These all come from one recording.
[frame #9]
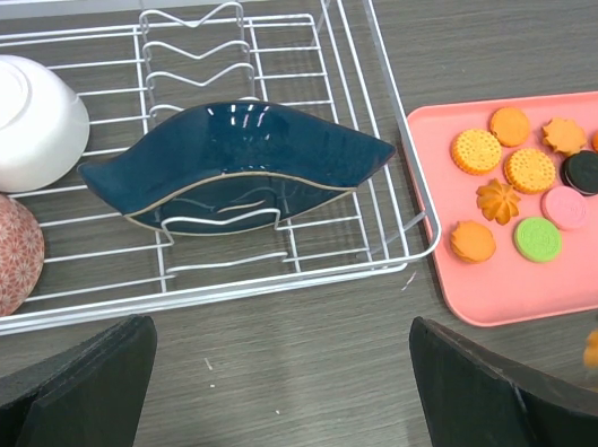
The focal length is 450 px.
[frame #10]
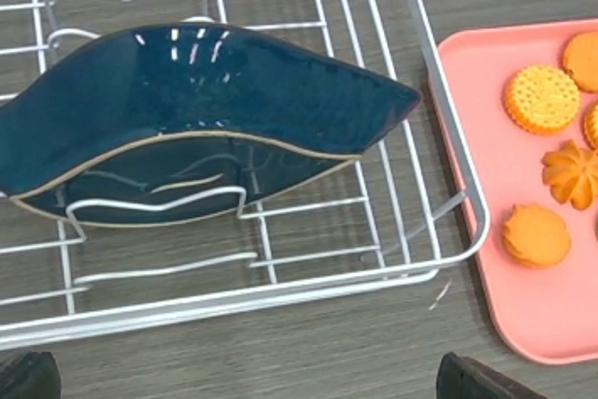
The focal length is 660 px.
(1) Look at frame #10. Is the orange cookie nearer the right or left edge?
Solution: Right
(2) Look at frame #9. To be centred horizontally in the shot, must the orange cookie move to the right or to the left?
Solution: Left
